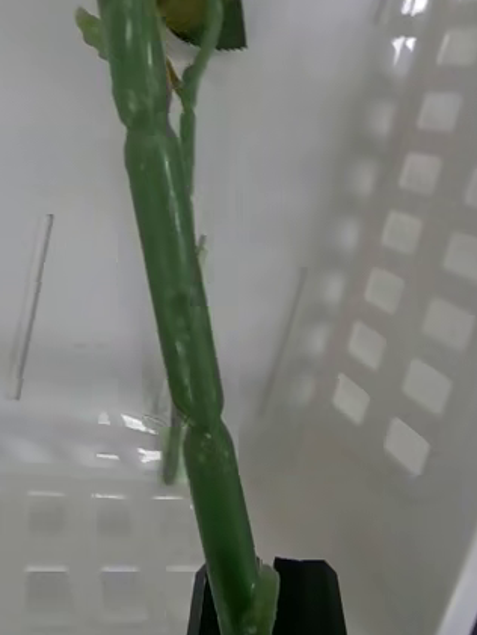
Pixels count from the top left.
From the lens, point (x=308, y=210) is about 25.0 centimeters away.
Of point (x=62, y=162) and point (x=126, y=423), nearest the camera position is point (x=62, y=162).
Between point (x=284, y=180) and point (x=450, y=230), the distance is 6.9 centimeters.
